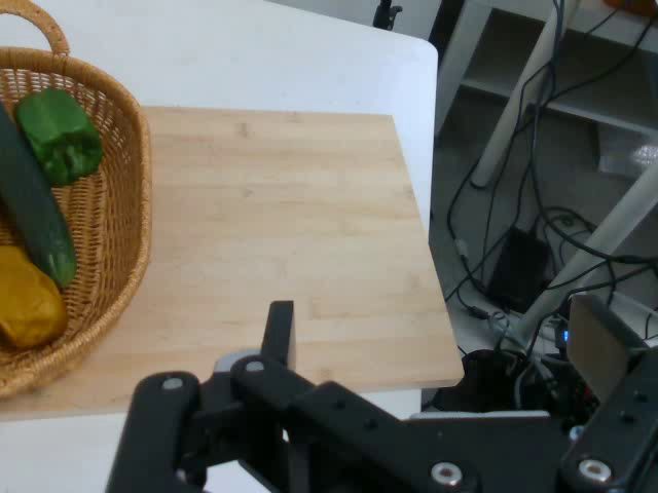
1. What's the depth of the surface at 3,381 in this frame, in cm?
About 42.2 cm
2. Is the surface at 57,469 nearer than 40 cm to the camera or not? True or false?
False
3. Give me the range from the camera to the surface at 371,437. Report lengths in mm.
About 104 mm
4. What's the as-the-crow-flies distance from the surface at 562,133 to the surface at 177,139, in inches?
About 56.1 in
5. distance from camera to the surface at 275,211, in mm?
About 668 mm
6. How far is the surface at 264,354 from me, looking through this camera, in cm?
About 14.3 cm
